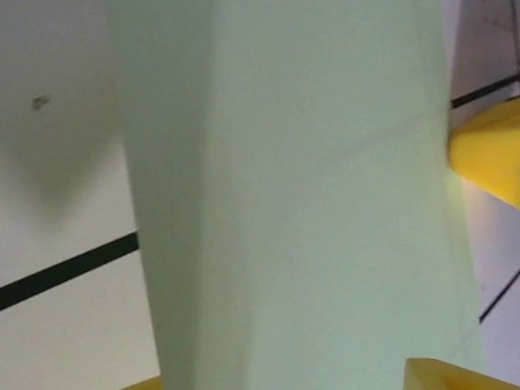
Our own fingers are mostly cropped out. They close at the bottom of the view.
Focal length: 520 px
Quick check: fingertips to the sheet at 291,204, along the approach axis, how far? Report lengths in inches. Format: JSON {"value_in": 2}
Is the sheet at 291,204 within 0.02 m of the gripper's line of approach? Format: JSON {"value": true}
